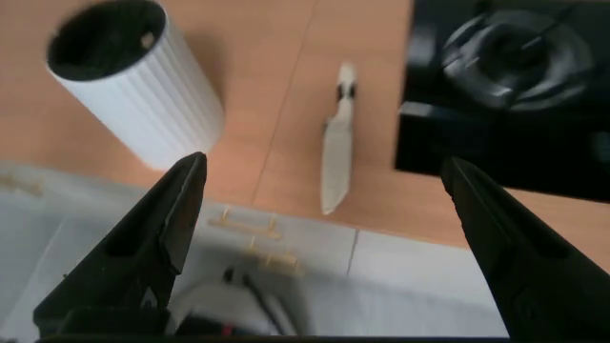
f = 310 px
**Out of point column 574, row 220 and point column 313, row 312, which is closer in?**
point column 574, row 220

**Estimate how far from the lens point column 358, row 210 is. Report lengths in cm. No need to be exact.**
42cm

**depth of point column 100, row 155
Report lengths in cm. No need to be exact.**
51cm

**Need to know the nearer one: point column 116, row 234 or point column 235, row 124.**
point column 116, row 234

